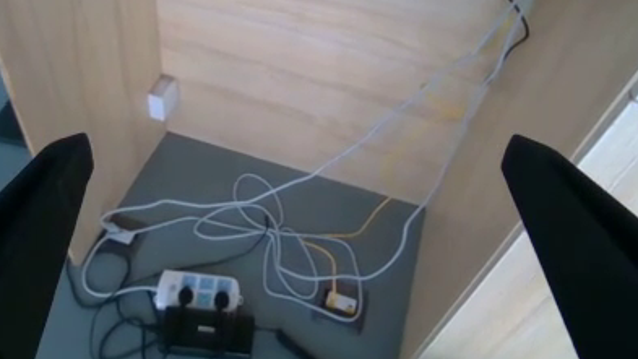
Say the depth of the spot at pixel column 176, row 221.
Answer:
130 centimetres
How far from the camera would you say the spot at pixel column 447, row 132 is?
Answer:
123 centimetres
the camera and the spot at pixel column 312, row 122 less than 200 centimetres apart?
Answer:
Yes
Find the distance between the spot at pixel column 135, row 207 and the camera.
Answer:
131 centimetres
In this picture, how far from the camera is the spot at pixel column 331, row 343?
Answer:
119 centimetres
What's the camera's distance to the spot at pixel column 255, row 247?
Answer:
129 centimetres
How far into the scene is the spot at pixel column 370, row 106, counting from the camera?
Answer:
123 centimetres
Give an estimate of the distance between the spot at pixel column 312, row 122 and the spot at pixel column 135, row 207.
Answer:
48 centimetres
